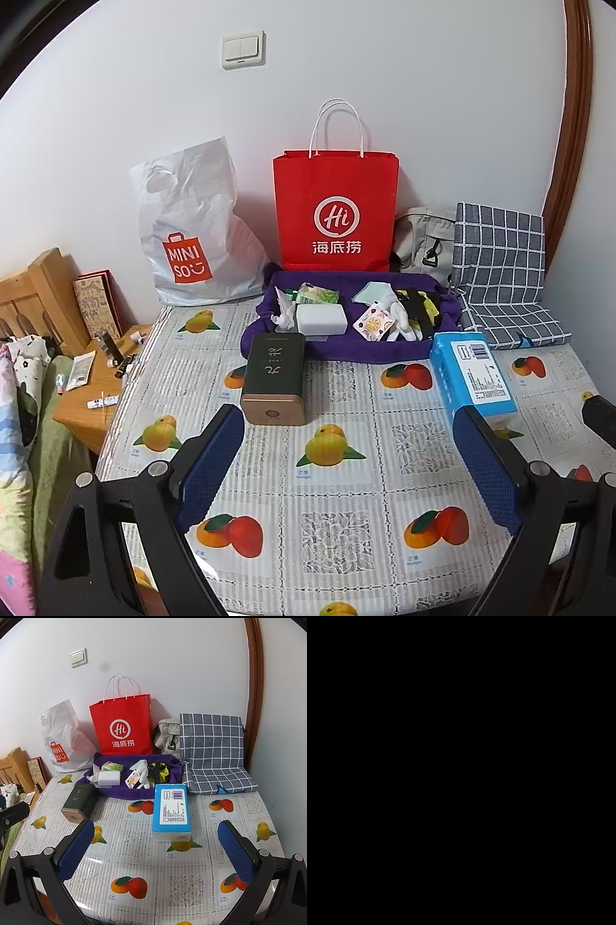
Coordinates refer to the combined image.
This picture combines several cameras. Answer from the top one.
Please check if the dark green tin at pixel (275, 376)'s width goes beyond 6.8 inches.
No.
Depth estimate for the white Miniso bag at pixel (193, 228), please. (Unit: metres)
0.412 metres.
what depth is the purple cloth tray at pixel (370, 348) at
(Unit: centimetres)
45.4 centimetres.
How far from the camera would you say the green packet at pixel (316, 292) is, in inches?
21.2 inches.
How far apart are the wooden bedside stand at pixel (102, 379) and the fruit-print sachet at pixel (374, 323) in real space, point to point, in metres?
0.735 metres.
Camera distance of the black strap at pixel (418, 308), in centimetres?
51.3 centimetres.
